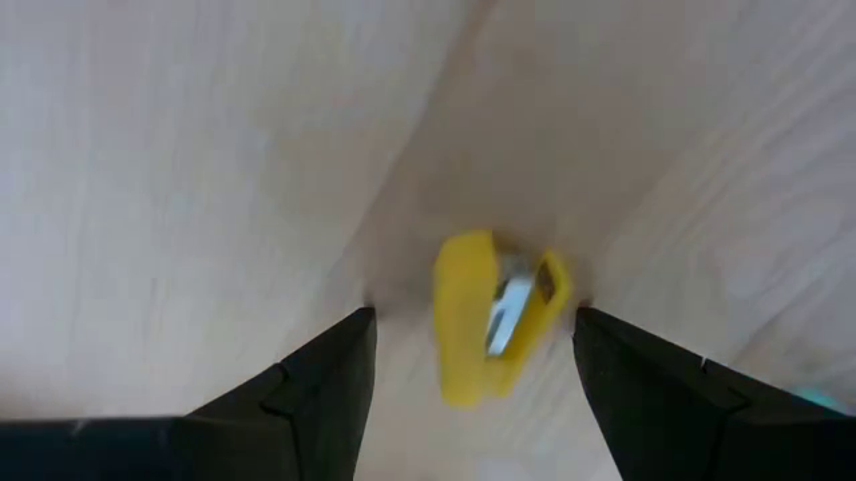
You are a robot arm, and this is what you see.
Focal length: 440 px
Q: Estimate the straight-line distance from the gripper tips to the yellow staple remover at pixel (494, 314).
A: 1.5 cm
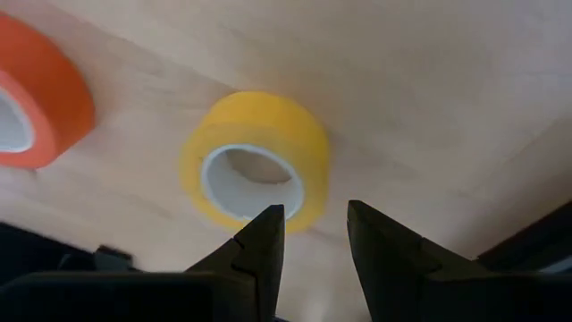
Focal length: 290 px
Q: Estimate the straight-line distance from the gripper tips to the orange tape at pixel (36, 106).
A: 11.3 cm
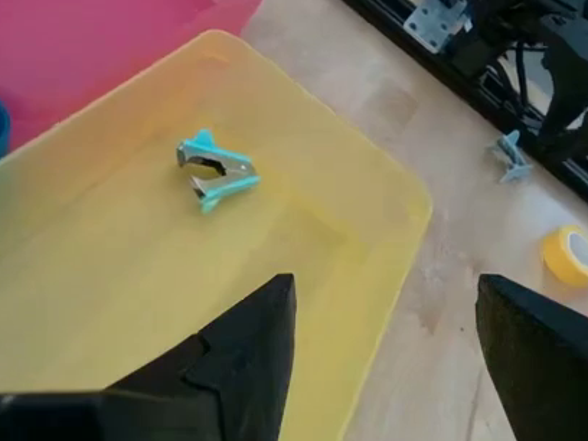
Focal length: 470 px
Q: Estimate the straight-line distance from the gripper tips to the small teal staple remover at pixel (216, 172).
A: 23.1 cm
